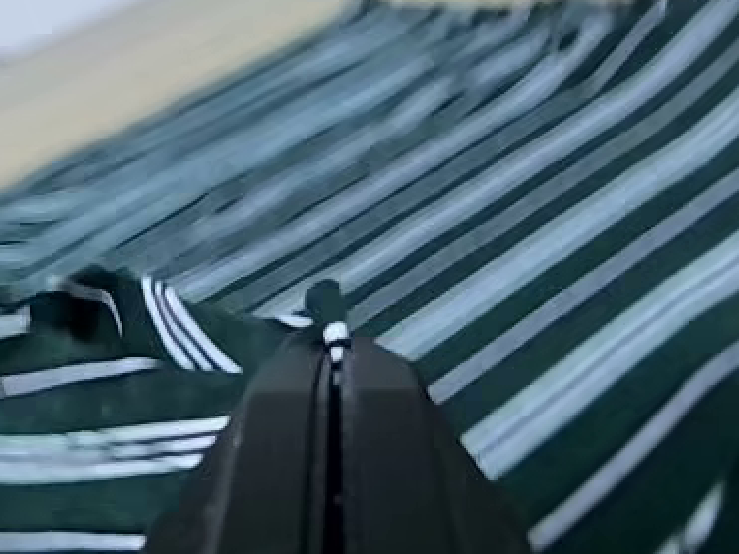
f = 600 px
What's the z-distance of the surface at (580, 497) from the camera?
Approximately 101 mm.
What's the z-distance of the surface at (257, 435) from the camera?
Approximately 69 mm.
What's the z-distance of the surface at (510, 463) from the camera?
Approximately 108 mm.
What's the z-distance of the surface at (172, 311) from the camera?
Approximately 168 mm.
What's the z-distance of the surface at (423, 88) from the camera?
Approximately 293 mm.
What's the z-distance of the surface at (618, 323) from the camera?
Approximately 149 mm.
